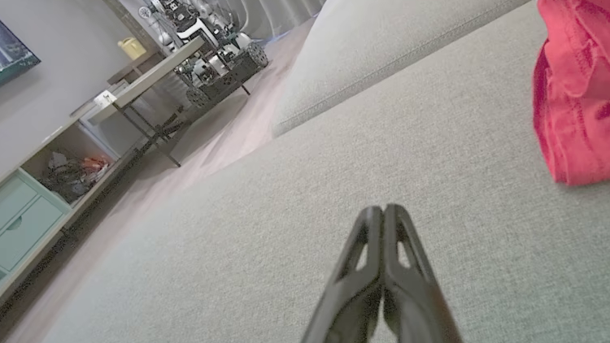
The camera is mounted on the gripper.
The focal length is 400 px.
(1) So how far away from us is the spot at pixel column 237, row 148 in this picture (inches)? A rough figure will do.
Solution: 81
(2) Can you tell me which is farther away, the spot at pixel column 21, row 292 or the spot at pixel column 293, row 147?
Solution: spot at pixel column 21, row 292
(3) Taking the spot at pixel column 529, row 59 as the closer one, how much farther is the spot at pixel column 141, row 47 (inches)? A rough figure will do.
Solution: 118
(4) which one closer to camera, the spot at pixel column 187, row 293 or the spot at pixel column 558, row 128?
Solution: spot at pixel column 558, row 128
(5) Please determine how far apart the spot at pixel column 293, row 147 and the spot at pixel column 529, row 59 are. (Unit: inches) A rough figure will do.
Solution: 11
